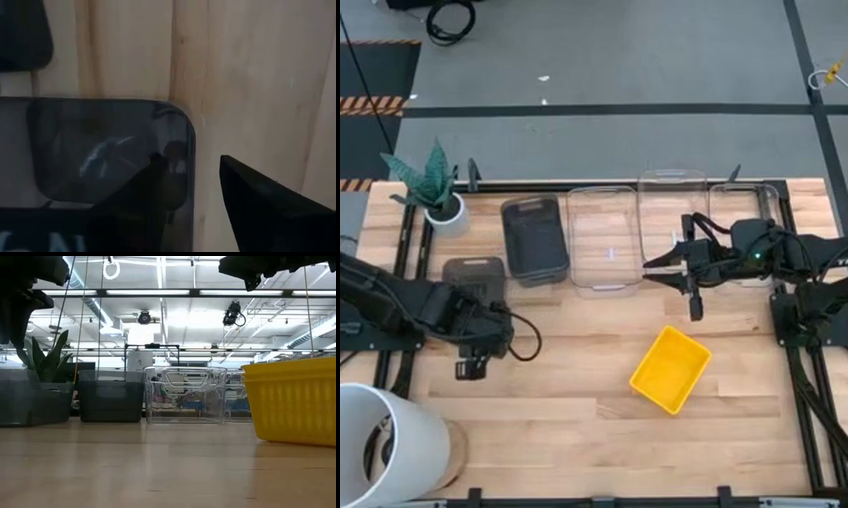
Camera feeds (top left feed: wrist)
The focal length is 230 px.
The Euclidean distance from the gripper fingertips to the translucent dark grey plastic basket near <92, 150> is 16.3 cm.
